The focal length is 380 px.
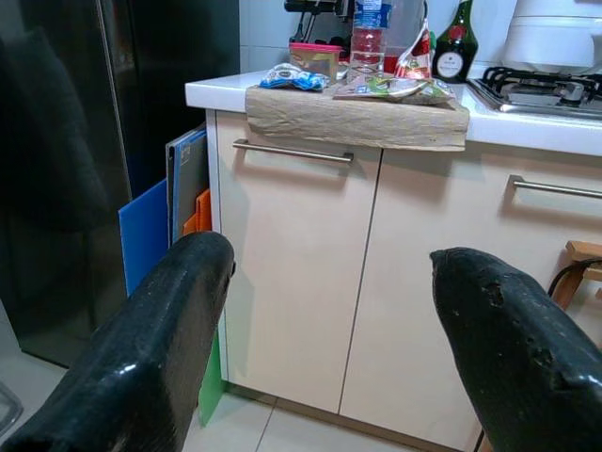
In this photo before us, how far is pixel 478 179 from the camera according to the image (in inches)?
21.80

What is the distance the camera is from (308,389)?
33.44 inches

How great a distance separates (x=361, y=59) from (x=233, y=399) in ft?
2.717

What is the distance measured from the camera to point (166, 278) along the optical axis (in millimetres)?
71

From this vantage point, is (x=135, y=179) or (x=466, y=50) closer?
(x=135, y=179)

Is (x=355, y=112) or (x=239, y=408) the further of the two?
(x=239, y=408)

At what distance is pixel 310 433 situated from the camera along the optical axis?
0.878 metres

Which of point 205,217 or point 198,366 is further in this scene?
point 205,217

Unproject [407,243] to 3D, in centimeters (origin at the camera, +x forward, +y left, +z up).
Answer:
(63.0, -17.6, -3.7)

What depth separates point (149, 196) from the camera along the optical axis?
0.606 meters

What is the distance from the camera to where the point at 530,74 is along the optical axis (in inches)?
28.42

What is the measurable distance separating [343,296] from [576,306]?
0.367 metres

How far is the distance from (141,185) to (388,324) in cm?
54.0

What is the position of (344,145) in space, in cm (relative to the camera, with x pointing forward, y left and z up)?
(58.4, -6.6, 11.6)

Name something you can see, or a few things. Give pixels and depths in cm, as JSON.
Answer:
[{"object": "pink-lidded tub", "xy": [314, 57], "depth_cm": 67.5}]

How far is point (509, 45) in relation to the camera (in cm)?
76.6

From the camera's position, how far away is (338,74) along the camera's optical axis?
0.670 meters

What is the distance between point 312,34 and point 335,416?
3.039 ft
